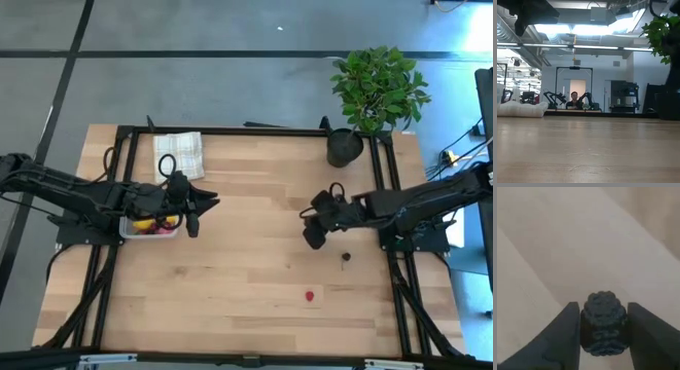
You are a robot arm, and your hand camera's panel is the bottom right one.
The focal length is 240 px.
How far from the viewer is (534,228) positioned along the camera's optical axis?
215 millimetres

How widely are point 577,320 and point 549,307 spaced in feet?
0.39

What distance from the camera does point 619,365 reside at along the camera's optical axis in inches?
7.00

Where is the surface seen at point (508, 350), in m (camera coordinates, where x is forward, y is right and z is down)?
(0.200, -0.067, 0.060)

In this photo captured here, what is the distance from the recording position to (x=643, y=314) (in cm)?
8.8

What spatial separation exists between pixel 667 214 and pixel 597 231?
57 millimetres

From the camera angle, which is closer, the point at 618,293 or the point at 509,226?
the point at 618,293

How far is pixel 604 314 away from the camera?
9.3 centimetres

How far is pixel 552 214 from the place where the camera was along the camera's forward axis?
213mm

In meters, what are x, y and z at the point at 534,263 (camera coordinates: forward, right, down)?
(0.209, -0.047, -0.013)

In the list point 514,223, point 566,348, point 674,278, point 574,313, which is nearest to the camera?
point 566,348

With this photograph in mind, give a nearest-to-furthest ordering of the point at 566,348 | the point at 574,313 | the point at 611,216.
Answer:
1. the point at 566,348
2. the point at 574,313
3. the point at 611,216

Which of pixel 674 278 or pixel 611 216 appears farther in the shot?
pixel 611 216

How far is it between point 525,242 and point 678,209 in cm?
13.3

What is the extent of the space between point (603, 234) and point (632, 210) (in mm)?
30

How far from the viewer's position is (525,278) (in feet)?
0.68

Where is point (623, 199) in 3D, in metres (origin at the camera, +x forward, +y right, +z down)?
(0.201, 0.029, -0.067)

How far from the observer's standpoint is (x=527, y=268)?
0.21 meters

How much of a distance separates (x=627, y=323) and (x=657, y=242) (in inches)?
4.33

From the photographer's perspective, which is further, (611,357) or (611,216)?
(611,216)

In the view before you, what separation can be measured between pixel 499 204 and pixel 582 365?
6.58 inches

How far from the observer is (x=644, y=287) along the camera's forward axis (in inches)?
7.23

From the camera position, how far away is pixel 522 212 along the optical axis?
221 mm
